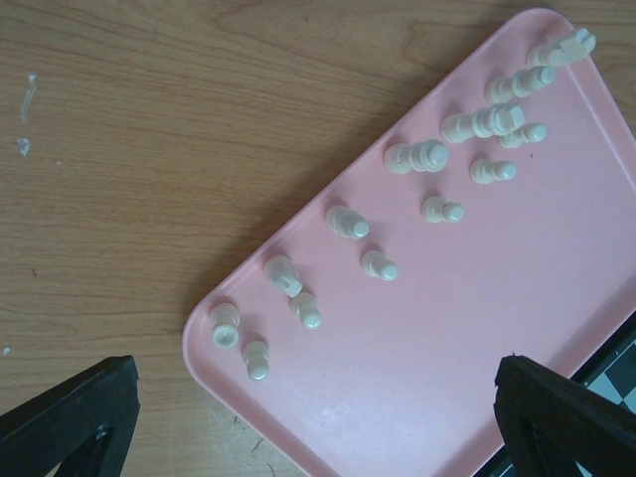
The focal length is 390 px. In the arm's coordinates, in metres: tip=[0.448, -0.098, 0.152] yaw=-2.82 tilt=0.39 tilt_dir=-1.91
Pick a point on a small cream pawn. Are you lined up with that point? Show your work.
Small cream pawn: pixel (438, 211)
Going straight down, the gripper lands at: (262, 277)
Gap right in the image ≈ 0.104 m
Gap up in the image ≈ 0.035 m
Image right, in the arm's axes = (cos(yaw), sin(yaw)) = (cos(-2.82), sin(-2.82)) = (-0.949, -0.316)
Image up, in the arm's axes = (-sin(yaw), cos(yaw)) = (0.316, -0.949)
Move = gap right × image right + gap up × image up = 0.104 × (-0.949, -0.316) + 0.035 × (0.316, -0.949) = (-0.088, -0.066) m
Goal = tip + move = (0.448, -0.098) + (-0.088, -0.066) = (0.360, -0.164) m
Distance to move = √((-0.088)² + (-0.066)²) = 0.110 m
Lined up (within 0.02 m)? 0.110 ≥ 0.02, so no
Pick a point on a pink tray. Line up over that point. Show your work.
Pink tray: pixel (383, 392)
Going straight down, the gripper lands at: (262, 277)
Gap right in the image ≈ 0.079 m
Gap up in the image ≈ -0.085 m
Image right, in the arm's axes = (cos(yaw), sin(yaw)) = (cos(-2.82), sin(-2.82)) = (-0.949, -0.316)
Image up, in the arm's axes = (-sin(yaw), cos(yaw)) = (0.316, -0.949)
Move = gap right × image right + gap up × image up = 0.079 × (-0.949, -0.316) + (-0.085) × (0.316, -0.949) = (-0.102, 0.056) m
Goal = tip + move = (0.448, -0.098) + (-0.102, 0.056) = (0.346, -0.042) m
Distance to move = √((-0.102)² + 0.056²) = 0.116 m
Lined up before the move (within 0.02 m)? 0.116 ≥ 0.02, so no
